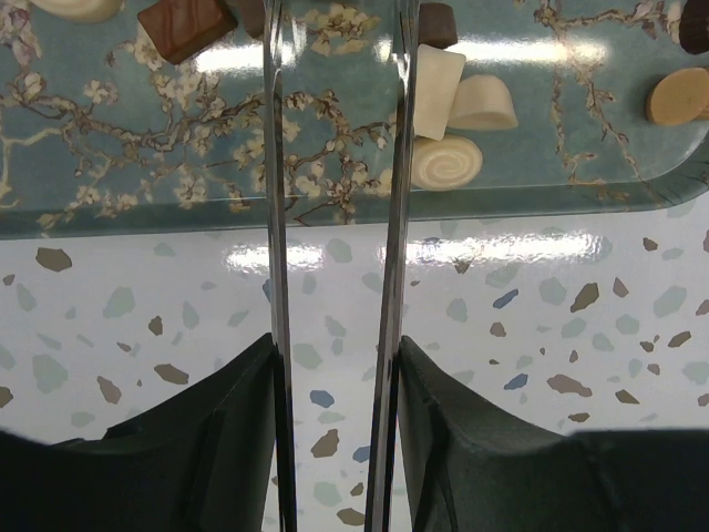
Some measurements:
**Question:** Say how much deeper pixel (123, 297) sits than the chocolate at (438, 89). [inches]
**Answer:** roughly 2.3 in

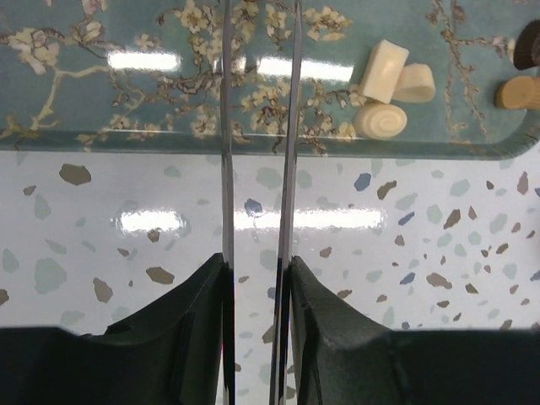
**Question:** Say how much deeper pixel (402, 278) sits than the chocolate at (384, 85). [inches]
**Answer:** roughly 2.9 in

